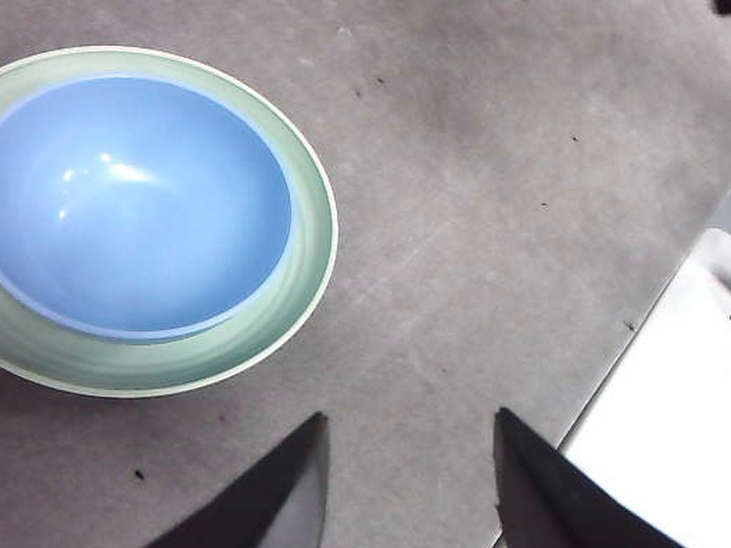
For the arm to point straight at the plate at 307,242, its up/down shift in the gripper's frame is 3.1 cm down.
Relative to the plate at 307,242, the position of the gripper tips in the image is lower.
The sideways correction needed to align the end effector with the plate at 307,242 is 5.9 cm to the left.
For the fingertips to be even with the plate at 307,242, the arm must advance 22.3 cm.
